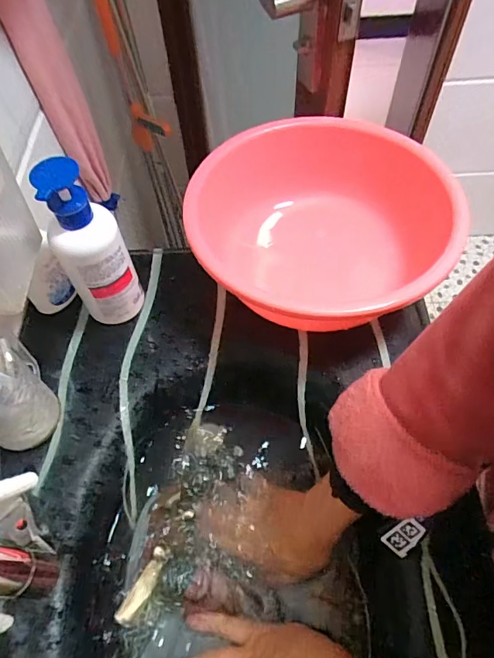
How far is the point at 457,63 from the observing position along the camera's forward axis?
1061mm

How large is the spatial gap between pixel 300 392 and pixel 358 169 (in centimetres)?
31.6

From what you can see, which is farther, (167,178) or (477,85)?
(477,85)

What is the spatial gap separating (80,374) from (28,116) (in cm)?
36.2

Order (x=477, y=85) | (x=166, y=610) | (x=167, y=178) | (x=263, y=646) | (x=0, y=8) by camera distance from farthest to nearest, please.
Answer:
(x=477, y=85)
(x=167, y=178)
(x=0, y=8)
(x=166, y=610)
(x=263, y=646)

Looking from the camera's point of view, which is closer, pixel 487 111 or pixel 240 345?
pixel 240 345

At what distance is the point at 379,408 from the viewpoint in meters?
0.337

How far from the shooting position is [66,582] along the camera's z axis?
0.422 metres

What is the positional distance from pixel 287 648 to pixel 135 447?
245 millimetres

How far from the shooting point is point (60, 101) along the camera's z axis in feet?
2.094

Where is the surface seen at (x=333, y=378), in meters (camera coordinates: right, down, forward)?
(0.099, 0.057, 0.515)

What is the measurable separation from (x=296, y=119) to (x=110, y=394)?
1.366 ft

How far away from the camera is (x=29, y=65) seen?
1.925 feet

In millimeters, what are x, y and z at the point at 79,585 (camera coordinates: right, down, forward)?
(-159, 244, 427)

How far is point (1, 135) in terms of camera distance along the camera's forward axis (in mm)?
531

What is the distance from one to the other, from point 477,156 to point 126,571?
139.8 cm

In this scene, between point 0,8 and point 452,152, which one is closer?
point 0,8

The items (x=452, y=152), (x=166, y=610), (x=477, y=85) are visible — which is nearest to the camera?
(x=166, y=610)

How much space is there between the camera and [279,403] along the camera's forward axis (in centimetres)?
54.4

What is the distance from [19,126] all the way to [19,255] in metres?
0.251

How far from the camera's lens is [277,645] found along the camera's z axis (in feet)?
1.299

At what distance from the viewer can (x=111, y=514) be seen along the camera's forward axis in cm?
46.9

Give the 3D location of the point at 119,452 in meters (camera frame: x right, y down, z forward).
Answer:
(-0.138, 0.134, 0.488)
